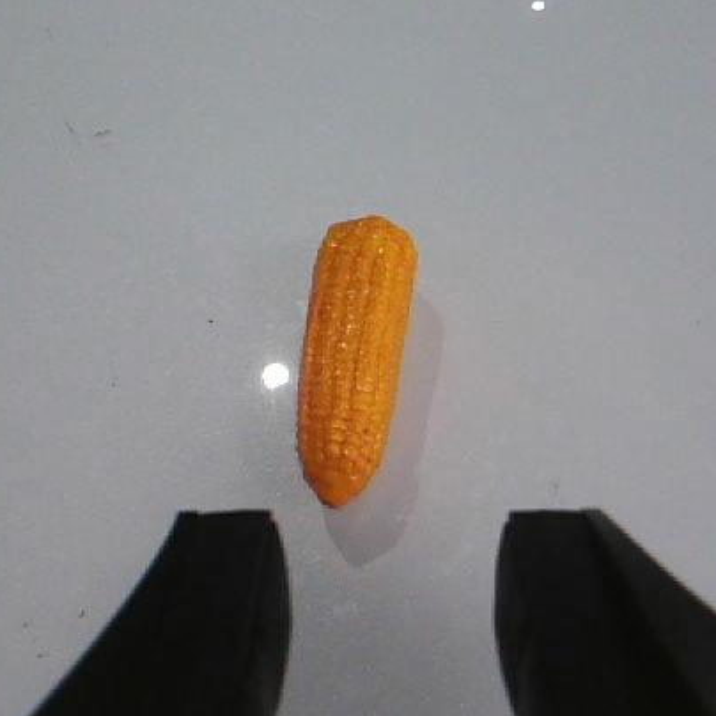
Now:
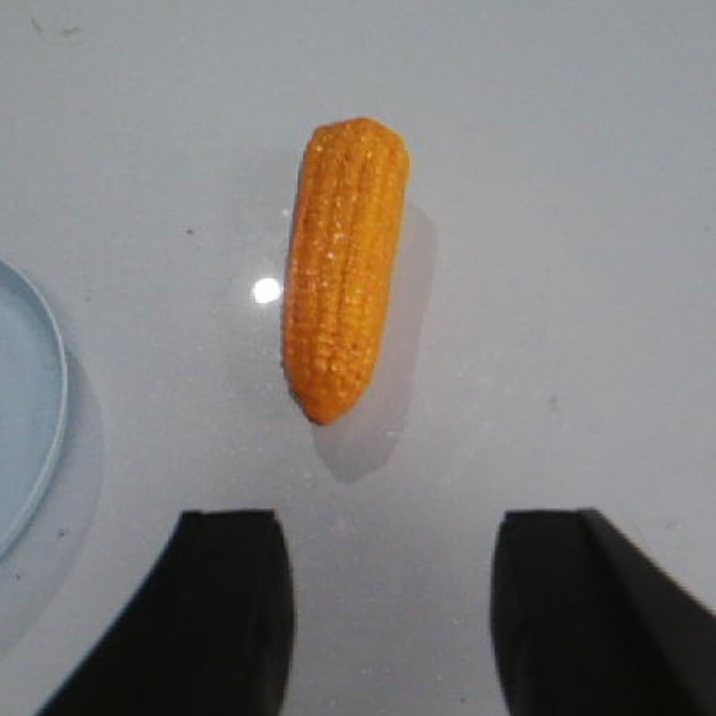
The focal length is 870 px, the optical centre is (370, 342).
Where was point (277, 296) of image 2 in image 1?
[293, 384]
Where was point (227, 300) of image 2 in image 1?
[245, 387]
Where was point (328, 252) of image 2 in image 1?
[341, 342]
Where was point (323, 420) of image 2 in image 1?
[335, 503]
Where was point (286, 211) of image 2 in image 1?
[301, 303]
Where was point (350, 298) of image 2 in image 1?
[361, 385]
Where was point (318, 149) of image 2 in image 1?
[332, 245]
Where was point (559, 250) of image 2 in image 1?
[560, 341]
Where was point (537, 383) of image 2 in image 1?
[541, 469]
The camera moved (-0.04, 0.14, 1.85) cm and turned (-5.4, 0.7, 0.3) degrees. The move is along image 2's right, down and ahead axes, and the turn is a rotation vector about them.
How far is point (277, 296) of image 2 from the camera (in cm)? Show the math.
Same point in image 1: (293, 384)
Lens distortion: small
Without the rotation = (293, 384) rotated by (5.4, -0.7, -0.3) degrees = (282, 302)
Parallax in y = 302 - 296 = 6 px, too small to triangulate
Estimated depth ≈ 38.6 cm
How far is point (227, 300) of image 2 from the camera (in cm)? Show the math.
Same point in image 1: (245, 387)
Lens distortion: small
Without the rotation = (245, 387) rotated by (5.4, -0.7, -0.3) degrees = (234, 306)
Parallax in x = 234 - 227 = 7 px, too small to triangulate
Estimated depth ≈ 38.8 cm
